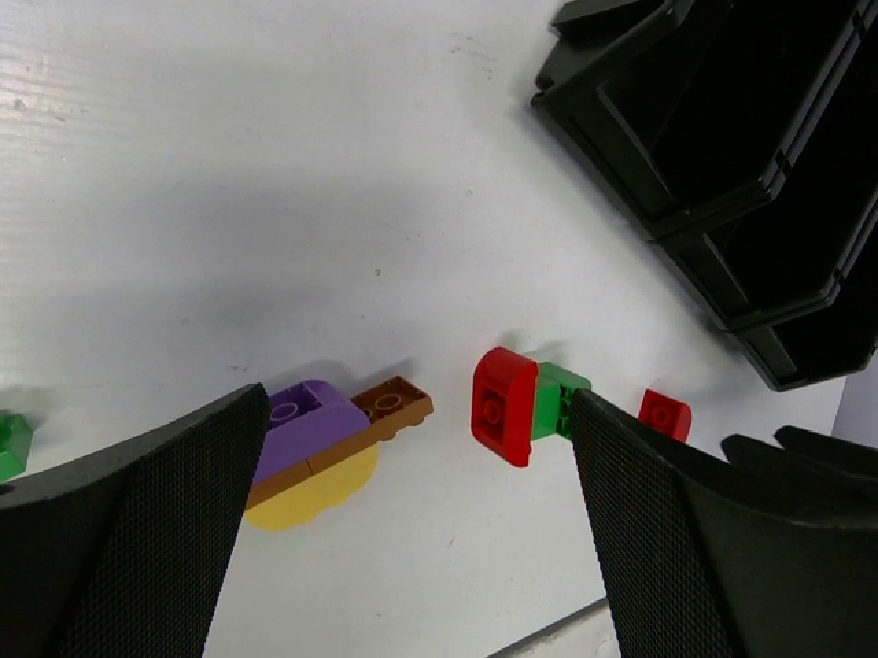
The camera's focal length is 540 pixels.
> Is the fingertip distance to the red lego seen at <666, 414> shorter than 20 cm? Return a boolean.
false
